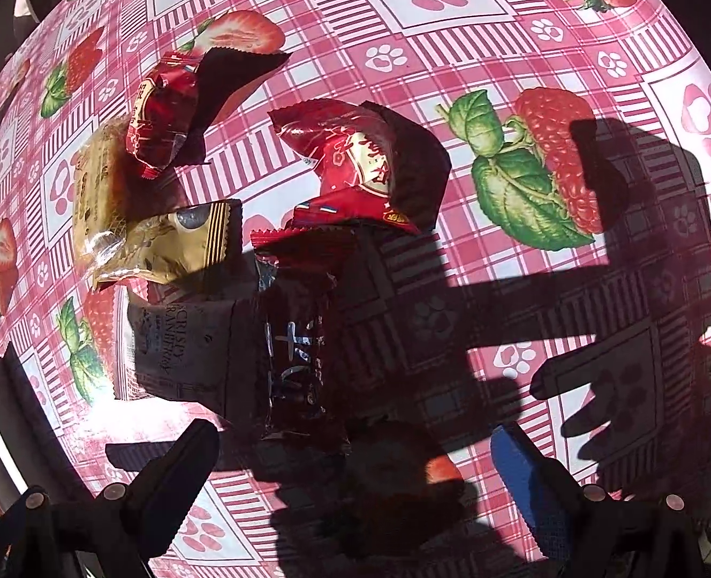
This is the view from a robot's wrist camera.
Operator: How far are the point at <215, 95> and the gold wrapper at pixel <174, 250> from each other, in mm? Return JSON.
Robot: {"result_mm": 94}
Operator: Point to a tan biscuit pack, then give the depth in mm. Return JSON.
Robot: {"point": [93, 196], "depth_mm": 135}
